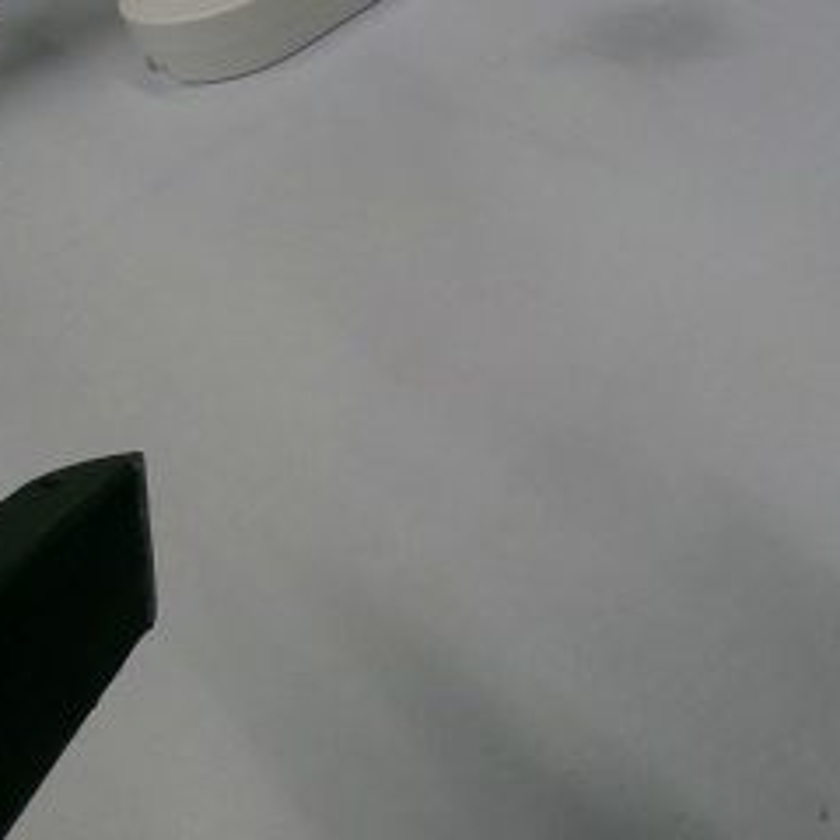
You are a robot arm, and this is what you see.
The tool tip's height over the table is 0.065 meters.
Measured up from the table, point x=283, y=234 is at 0.000 meters.
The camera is 0.158 meters above the table.
